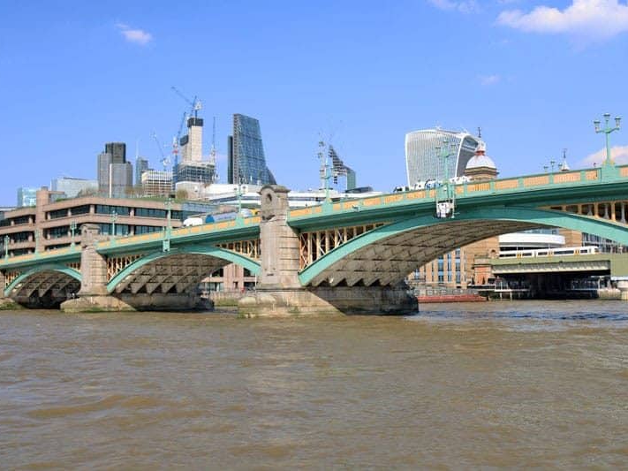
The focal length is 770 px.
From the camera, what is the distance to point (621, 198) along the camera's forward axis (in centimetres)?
4096

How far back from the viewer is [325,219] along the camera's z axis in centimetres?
5740

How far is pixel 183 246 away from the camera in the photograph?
74018 mm

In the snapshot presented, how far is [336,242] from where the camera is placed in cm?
5796

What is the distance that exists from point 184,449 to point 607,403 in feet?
34.8

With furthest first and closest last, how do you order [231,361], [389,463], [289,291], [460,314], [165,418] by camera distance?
[460,314]
[289,291]
[231,361]
[165,418]
[389,463]

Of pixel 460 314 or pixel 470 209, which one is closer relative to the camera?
pixel 470 209

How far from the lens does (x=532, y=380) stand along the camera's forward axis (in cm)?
2322

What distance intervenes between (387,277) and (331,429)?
49391 millimetres

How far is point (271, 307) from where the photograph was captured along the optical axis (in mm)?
58552

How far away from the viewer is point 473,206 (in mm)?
48844

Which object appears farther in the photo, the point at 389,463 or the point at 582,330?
the point at 582,330

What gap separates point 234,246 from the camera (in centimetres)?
6905

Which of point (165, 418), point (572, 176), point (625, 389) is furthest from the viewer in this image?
point (572, 176)

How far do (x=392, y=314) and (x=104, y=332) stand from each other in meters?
25.9

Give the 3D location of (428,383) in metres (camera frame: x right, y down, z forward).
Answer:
(3.38, 4.37, 22.74)

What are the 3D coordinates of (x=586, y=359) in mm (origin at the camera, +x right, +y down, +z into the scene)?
(10129, 4590, 28655)

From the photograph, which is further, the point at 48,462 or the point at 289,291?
the point at 289,291

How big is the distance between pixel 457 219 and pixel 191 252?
30.8 m

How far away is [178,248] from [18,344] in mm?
34736

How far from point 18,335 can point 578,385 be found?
36.2 meters

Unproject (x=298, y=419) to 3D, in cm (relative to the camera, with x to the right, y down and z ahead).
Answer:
(-34, 417, 1755)

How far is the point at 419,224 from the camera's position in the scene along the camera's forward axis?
5180 centimetres
